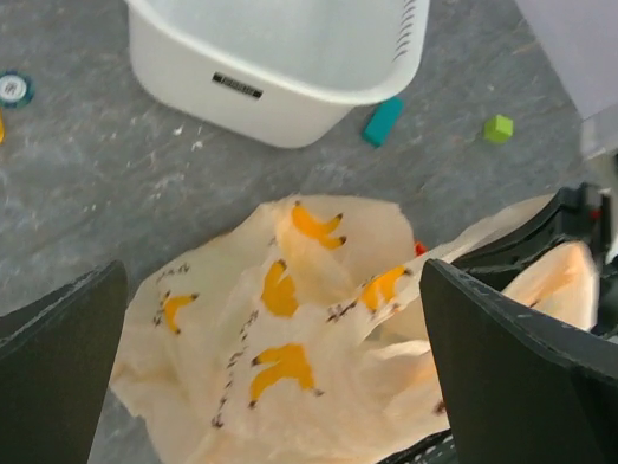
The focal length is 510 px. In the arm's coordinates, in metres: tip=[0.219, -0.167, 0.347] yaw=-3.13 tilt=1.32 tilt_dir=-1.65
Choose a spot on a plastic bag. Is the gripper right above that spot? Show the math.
Plastic bag: pixel (273, 374)
Where the gripper would land: (165, 373)
Error right in the image ≈ 0.043 m
Error up in the image ≈ -0.012 m
Image right, in the arm's axes = (cos(yaw), sin(yaw)) = (cos(-3.13), sin(-3.13)) = (-1.000, -0.012)
Image up, in the arm's axes = (-sin(yaw), cos(yaw)) = (0.012, -1.000)
Move = error right × image right + error up × image up = 0.043 × (-1.000, -0.012) + (-0.012) × (0.012, -1.000) = (-0.043, 0.011) m
New position = tip + move = (0.219, -0.167) + (-0.043, 0.011) = (0.176, -0.156) m
Distance to move = √((-0.043)² + 0.011²) = 0.044 m
Lined up (within 0.02 m)? 0.044 ≥ 0.02, so no
